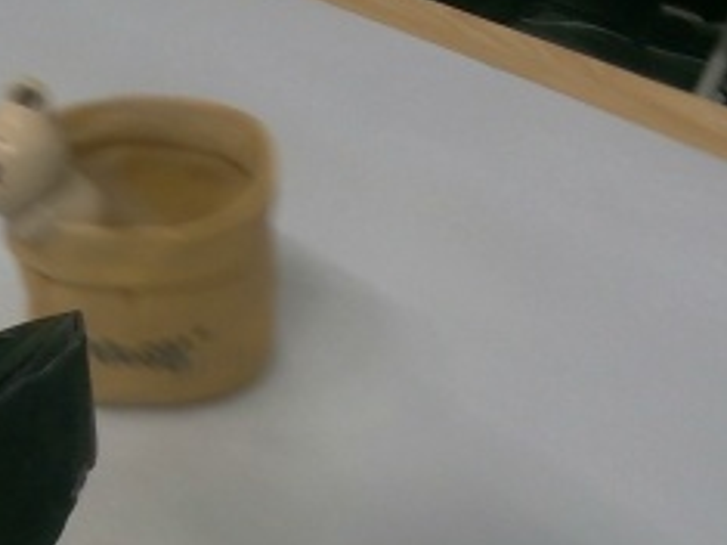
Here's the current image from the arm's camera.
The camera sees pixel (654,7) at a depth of 1694 mm.
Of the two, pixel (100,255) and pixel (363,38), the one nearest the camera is pixel (100,255).
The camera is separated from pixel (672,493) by 211 mm.
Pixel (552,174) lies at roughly 331 mm from the camera.
